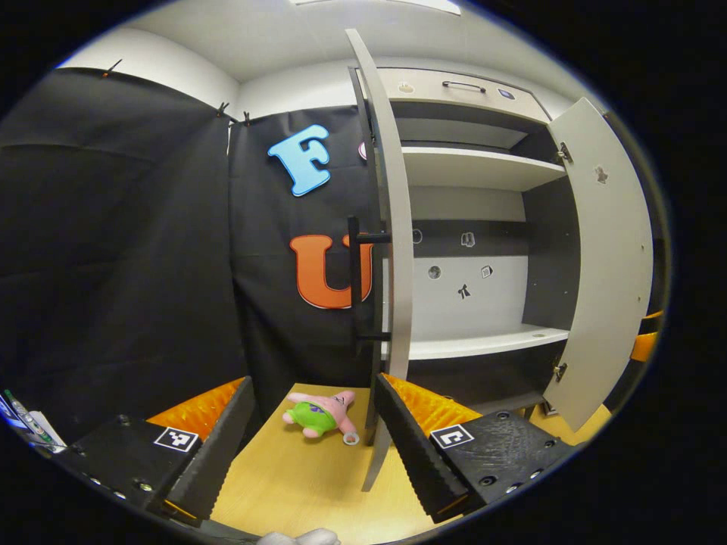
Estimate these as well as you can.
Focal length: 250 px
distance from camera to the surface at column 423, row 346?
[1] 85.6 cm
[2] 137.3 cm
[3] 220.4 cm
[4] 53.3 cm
[4]
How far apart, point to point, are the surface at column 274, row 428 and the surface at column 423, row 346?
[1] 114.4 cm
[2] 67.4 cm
[2]
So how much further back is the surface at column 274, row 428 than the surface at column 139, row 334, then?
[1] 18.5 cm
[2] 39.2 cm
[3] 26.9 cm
[3]
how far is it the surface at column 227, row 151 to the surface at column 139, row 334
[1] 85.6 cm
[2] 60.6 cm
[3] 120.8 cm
[1]
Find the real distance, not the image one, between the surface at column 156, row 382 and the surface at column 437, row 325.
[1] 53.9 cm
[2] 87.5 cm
[2]
